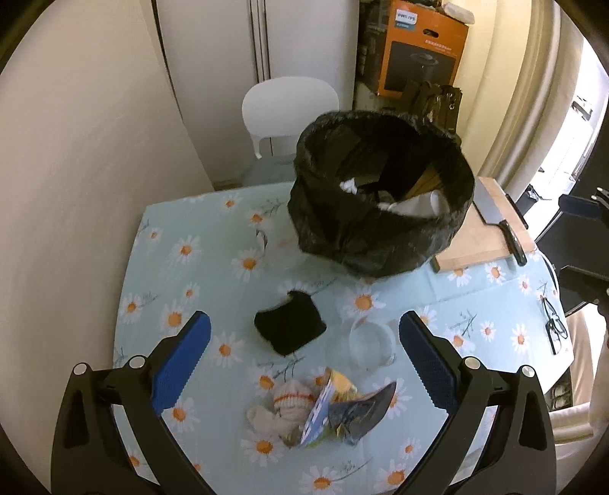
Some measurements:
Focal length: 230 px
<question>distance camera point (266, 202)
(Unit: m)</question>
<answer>Close to 0.47 m.</answer>
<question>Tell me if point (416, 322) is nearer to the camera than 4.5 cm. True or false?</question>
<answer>false</answer>
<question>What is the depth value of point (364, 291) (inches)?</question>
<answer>14 in, roughly.</answer>
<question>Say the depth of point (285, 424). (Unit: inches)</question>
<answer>8 in from the camera.</answer>
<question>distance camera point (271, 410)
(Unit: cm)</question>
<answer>26 cm from the camera.</answer>
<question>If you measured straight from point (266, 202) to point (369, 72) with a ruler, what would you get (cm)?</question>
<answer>They're about 100 cm apart.</answer>
